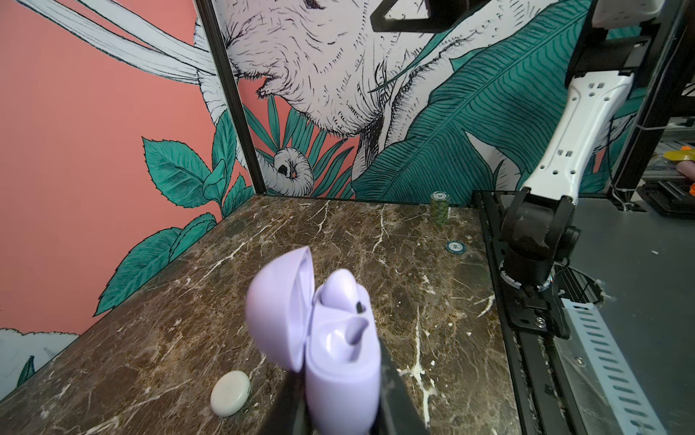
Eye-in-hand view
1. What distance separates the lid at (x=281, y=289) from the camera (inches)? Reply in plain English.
The z-distance from the camera to the lid at (x=281, y=289) is 2.7in.
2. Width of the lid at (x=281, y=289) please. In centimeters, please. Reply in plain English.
Side to side, the width of the lid at (x=281, y=289) is about 1.9cm.
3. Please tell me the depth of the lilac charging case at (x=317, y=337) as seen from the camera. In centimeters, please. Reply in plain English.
The z-distance from the camera to the lilac charging case at (x=317, y=337) is 6.6cm.
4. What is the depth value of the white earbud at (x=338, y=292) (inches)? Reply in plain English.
The z-distance from the camera to the white earbud at (x=338, y=292) is 3.2in.
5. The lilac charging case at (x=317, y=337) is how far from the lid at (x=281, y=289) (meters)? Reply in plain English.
The distance separating the lid at (x=281, y=289) and the lilac charging case at (x=317, y=337) is roughly 0.016m.
